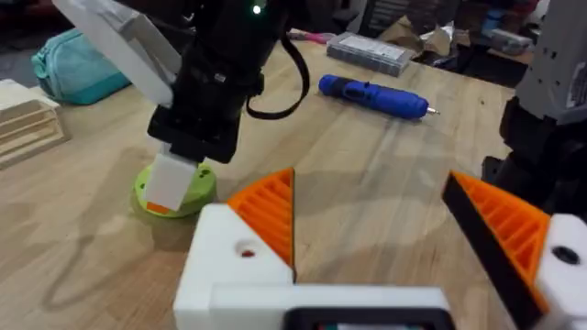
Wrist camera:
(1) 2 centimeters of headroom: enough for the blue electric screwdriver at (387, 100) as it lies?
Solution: no
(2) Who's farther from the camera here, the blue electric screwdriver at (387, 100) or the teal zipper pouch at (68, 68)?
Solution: the blue electric screwdriver
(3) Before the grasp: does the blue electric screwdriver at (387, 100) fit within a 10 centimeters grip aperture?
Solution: yes
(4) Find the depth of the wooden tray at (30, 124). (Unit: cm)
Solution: 42.3 centimeters
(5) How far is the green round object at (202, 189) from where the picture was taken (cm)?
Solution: 37.8 centimeters
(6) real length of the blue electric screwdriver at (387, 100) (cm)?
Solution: 23.7 centimeters
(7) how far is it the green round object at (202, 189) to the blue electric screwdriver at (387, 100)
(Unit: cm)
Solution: 38.3 centimeters
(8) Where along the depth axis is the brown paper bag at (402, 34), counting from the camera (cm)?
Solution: 108.7 centimeters
